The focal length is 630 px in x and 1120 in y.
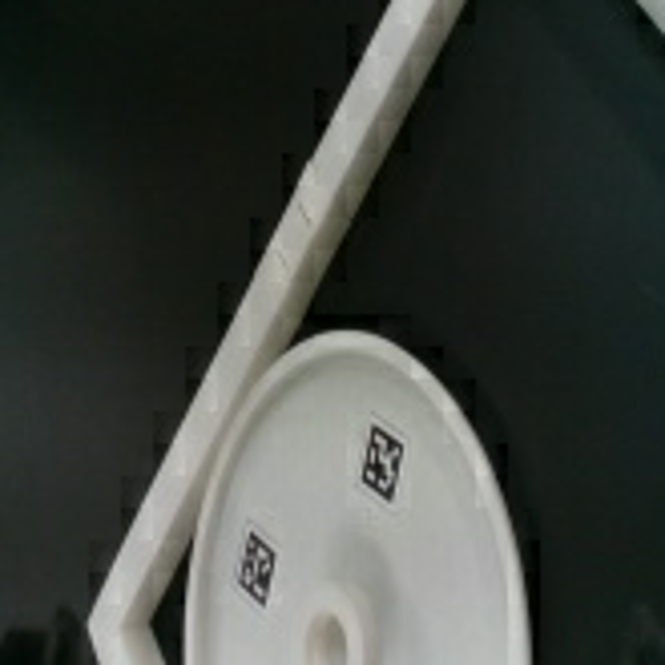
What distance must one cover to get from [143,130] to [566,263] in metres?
0.30

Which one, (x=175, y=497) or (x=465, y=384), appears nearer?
(x=465, y=384)

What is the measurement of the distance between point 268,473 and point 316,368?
0.05m

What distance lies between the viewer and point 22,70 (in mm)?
521

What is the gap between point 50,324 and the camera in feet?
1.59

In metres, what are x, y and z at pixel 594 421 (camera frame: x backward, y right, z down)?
(-0.328, 0.133, 0.025)

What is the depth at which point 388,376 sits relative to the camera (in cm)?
36.4

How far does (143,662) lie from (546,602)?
0.801 feet

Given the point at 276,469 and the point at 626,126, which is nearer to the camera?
the point at 626,126

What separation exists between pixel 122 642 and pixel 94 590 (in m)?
0.06

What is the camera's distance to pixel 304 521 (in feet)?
1.25

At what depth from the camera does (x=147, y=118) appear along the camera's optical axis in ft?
1.52

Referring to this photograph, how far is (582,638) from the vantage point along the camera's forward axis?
0.32 metres

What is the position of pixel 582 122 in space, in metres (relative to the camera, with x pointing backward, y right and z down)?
(-0.343, 0.133, -0.063)

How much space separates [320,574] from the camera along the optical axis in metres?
0.38

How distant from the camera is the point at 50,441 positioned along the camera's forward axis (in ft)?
1.55

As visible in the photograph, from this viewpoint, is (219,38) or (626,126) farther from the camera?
(219,38)
